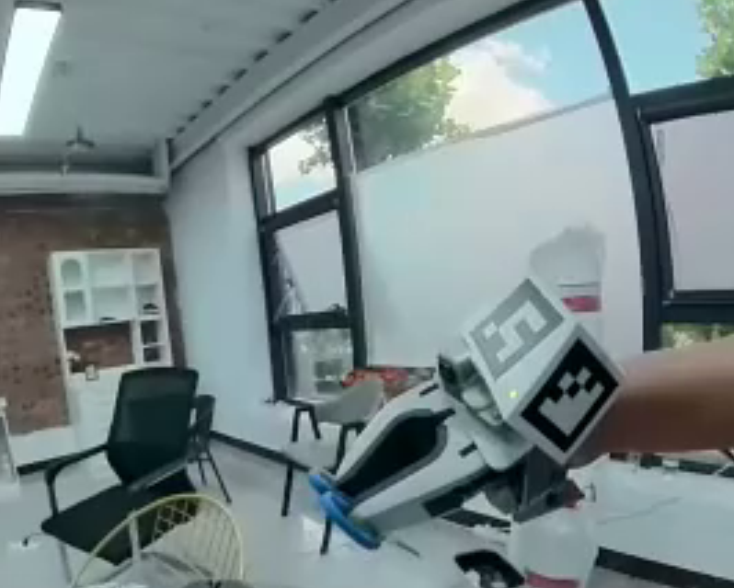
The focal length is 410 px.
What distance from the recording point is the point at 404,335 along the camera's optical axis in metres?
3.110

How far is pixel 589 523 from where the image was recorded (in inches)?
55.79

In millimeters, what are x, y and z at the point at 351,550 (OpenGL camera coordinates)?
(-7, -1389, -2063)

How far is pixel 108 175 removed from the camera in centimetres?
346.6

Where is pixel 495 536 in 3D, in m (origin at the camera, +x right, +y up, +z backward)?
(0.784, -1.281, -2.149)

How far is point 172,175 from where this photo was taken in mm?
4235

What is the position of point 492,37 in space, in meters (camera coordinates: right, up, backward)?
(0.844, 1.575, -2.585)

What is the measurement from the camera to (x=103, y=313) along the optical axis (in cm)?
345.6

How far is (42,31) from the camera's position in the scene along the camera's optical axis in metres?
1.482

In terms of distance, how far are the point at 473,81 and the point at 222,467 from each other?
11.503 feet

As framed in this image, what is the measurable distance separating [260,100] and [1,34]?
76.29 inches

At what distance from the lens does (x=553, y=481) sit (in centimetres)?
26.5

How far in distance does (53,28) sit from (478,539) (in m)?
3.425

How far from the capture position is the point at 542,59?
2.427m

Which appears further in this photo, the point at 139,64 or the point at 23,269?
the point at 23,269

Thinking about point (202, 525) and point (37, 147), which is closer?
point (202, 525)

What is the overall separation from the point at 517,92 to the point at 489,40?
1.284ft

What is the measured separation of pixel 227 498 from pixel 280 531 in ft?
2.031

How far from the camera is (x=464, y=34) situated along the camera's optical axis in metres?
2.630

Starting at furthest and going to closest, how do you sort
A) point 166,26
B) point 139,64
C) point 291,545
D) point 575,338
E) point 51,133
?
point 51,133, point 139,64, point 166,26, point 291,545, point 575,338

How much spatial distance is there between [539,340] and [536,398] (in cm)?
3.3

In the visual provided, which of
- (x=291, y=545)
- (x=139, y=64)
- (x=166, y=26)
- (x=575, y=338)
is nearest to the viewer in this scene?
(x=575, y=338)

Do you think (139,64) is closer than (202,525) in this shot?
No
